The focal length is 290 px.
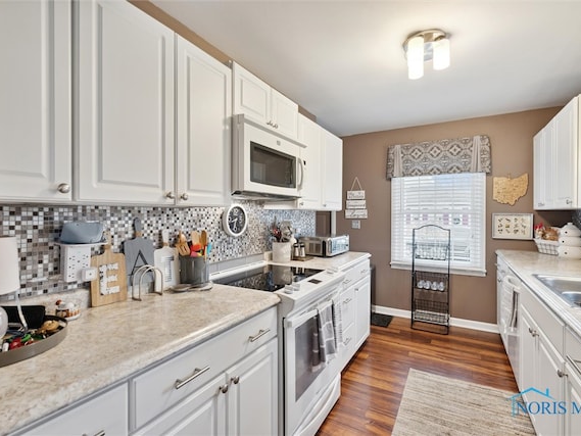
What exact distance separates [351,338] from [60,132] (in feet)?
7.95

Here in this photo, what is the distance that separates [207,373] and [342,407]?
1.39 m

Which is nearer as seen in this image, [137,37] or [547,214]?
[137,37]

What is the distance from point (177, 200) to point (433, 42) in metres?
1.84

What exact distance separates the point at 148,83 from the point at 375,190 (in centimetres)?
319

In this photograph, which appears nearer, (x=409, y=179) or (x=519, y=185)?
(x=519, y=185)

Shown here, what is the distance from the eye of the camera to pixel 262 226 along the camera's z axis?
256 centimetres

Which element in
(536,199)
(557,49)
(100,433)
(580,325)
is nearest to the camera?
(100,433)

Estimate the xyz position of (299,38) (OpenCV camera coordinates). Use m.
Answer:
(0.06, -1.16, 1.89)

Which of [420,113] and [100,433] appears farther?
[420,113]

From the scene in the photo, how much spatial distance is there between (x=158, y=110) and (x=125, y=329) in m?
0.89

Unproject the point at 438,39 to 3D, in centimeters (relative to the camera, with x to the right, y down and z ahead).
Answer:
(93, -112, 183)

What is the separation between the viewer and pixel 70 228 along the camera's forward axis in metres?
1.20

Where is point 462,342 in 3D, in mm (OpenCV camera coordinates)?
(1776, 1289, 3013)

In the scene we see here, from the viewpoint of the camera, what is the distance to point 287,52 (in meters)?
2.06

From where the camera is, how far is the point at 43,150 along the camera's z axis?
922mm

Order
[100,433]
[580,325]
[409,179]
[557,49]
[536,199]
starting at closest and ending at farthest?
1. [100,433]
2. [580,325]
3. [557,49]
4. [536,199]
5. [409,179]

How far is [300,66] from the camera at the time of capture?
2247mm

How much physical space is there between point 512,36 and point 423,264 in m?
2.50

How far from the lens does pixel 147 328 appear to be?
1058mm

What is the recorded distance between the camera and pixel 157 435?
0.91 m

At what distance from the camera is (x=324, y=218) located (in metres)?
4.05

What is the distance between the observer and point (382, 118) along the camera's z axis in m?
3.41
